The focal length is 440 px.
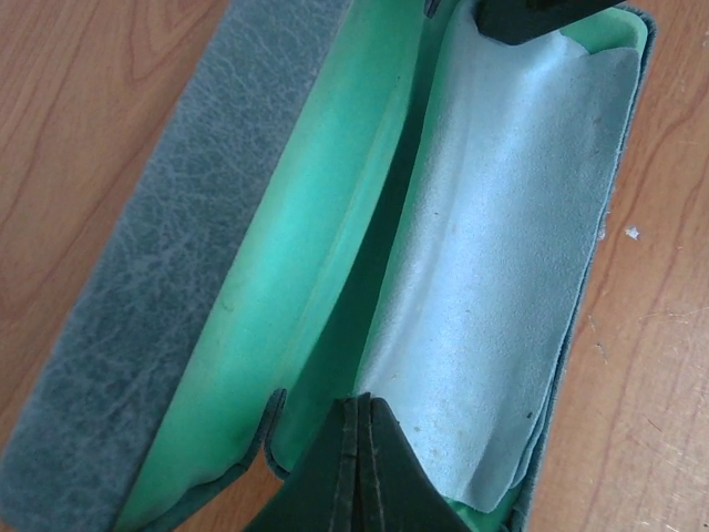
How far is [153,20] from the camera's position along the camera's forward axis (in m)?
0.163

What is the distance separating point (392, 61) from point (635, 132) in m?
0.083

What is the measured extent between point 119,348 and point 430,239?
0.081 m

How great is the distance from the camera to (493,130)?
12.7cm

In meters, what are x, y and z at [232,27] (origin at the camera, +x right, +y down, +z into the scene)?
(-0.016, -0.033, 0.059)

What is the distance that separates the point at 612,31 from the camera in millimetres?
131

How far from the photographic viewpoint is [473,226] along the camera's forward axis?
12.0 cm

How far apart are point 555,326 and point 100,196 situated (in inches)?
5.90

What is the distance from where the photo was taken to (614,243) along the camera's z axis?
13.1 centimetres

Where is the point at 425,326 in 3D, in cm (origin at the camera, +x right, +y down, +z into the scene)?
(1.9, 1.5, 11.2)

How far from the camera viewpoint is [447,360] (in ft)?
0.369

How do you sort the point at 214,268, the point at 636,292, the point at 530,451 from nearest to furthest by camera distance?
the point at 214,268, the point at 530,451, the point at 636,292

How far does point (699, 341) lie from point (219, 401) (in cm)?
13.2

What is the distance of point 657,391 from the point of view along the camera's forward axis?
121 millimetres

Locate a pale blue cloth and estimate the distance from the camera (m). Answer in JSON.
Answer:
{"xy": [499, 244], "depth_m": 0.121}

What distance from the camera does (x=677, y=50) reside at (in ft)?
0.475

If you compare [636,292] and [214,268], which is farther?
[636,292]

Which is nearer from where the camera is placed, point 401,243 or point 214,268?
point 214,268
